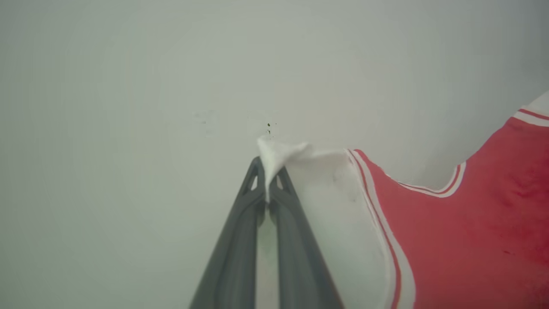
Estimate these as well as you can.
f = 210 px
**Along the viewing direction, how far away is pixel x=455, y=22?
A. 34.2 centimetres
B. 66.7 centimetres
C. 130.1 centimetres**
A. 34.2 centimetres

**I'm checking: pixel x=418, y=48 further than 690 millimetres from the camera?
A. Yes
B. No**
B. No

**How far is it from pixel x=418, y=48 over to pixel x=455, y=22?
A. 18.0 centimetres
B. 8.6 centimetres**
B. 8.6 centimetres

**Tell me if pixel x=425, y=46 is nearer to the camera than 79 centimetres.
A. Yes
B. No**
A. Yes

